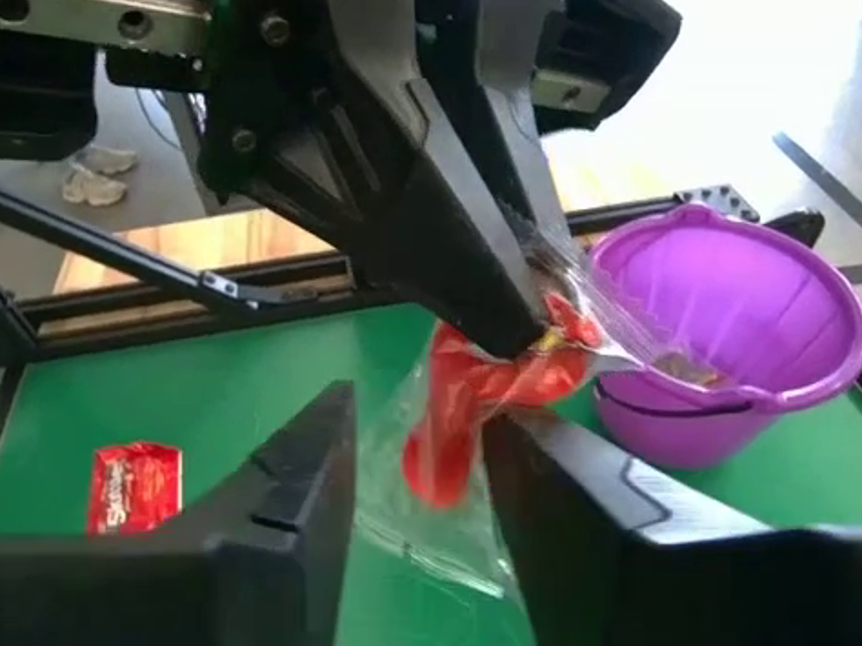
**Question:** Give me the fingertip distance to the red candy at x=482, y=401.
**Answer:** That's about 1.0 centimetres.

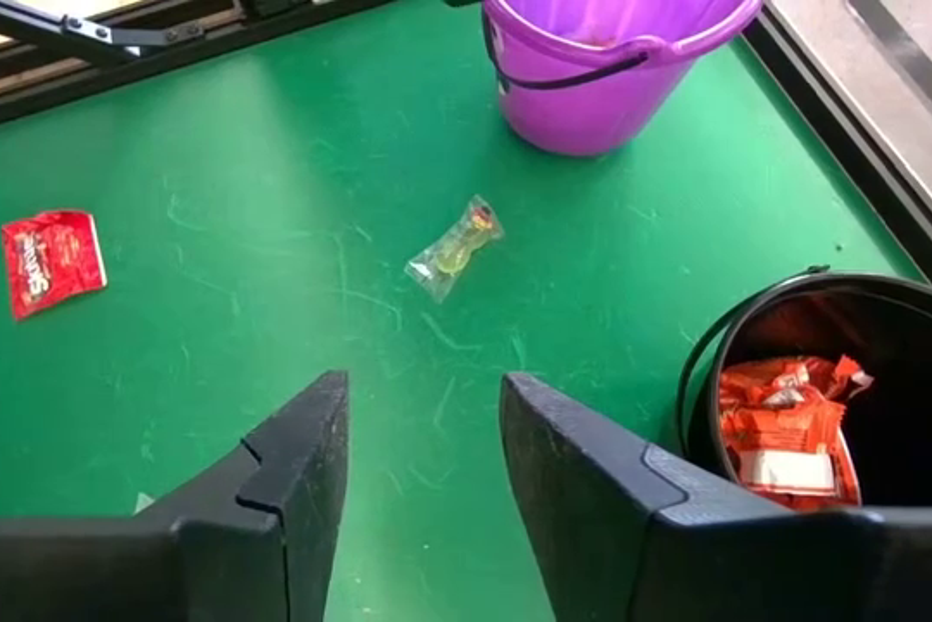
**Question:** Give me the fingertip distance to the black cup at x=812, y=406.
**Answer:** That's about 27.1 centimetres.

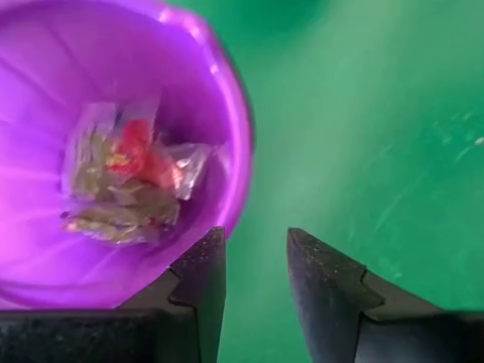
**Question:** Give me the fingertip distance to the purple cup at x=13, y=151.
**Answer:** That's about 18.5 centimetres.

